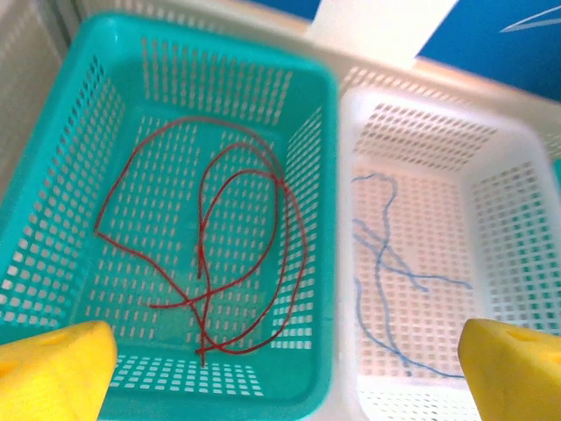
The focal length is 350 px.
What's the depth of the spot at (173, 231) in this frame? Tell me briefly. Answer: I'd say 0.378 m.
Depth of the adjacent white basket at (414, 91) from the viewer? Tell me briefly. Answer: Approximately 0.422 m.
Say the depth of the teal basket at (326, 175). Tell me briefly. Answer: Close to 0.332 m.
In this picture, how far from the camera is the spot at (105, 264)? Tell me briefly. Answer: Depth: 0.349 m.
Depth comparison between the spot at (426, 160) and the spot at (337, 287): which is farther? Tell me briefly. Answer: That would be the spot at (426, 160).
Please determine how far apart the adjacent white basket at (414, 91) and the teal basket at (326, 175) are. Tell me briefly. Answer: Roughly 0.188 m.
